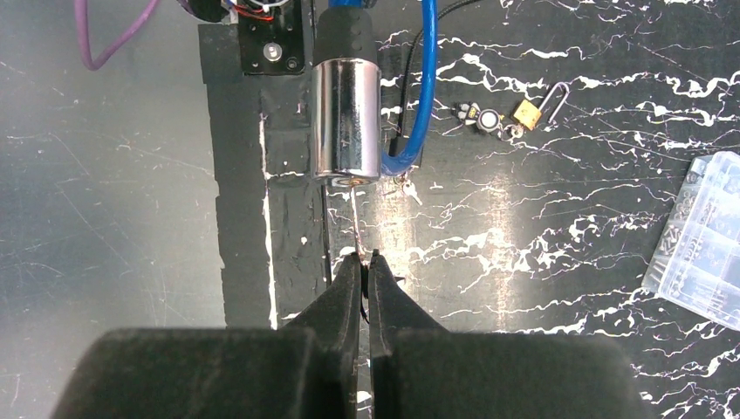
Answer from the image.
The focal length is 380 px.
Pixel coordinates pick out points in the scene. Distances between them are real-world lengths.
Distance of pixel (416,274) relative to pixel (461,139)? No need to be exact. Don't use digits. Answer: Seven inches
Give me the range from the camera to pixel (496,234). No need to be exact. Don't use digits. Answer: Nineteen inches
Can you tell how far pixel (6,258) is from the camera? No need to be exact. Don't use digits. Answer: Fifteen inches
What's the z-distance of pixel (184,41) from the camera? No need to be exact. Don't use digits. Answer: Sixteen inches
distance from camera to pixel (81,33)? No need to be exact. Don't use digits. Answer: Fifteen inches
